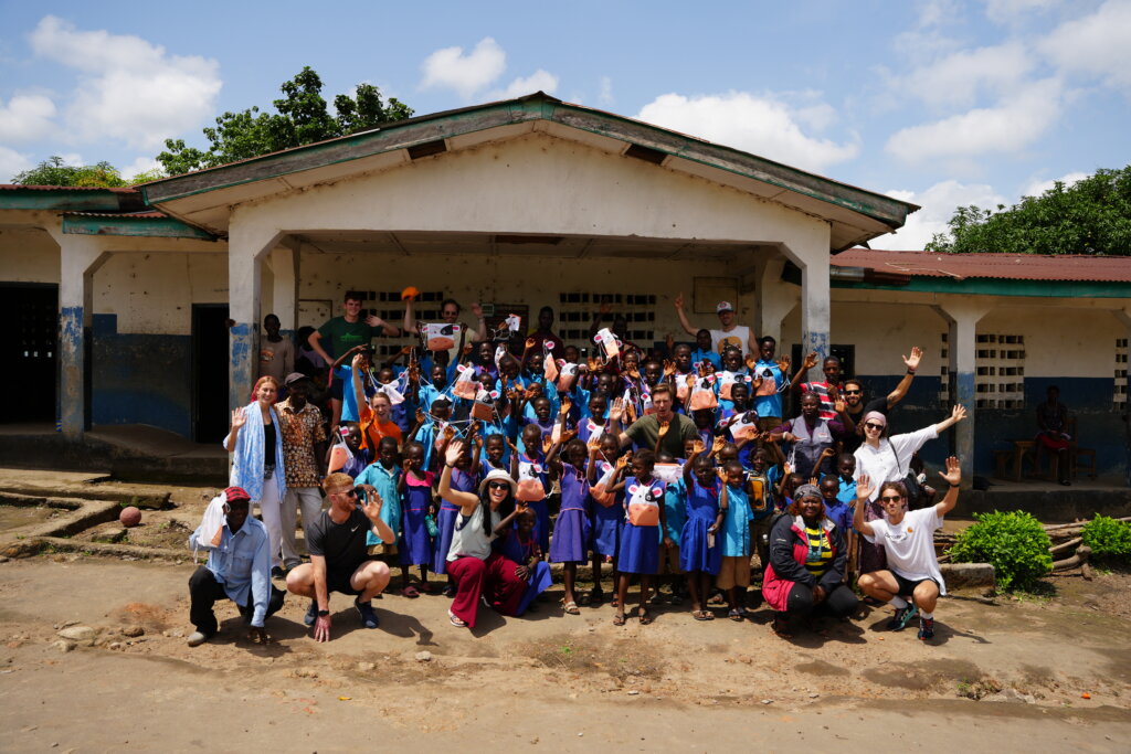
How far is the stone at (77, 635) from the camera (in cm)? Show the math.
Edge pixels: (57, 634), (97, 634)
Actual size ~ 26.1 cm
Apparent size = 97 - 57 = 40 px
Focal length ~ 760 px
Depth = focal length * actual size / apparent size = 760 * 26.1 / 40 = 495.9 cm
